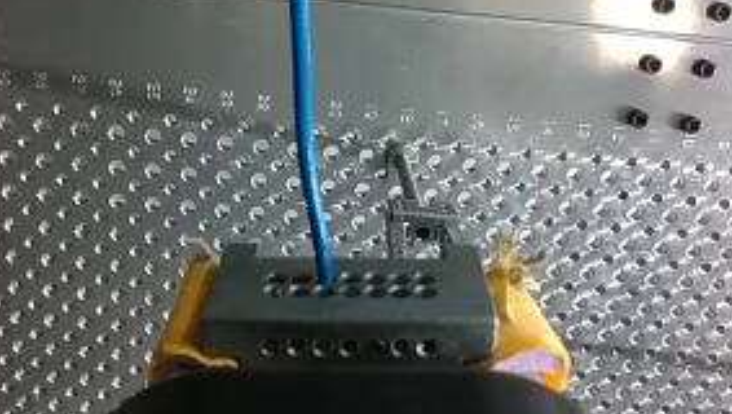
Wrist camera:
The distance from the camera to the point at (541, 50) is 45 centimeters.
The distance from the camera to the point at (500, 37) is 45 centimeters.
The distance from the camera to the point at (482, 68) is 45 centimeters.
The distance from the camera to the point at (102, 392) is 51 centimeters.
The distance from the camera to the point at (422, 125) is 46 centimeters.
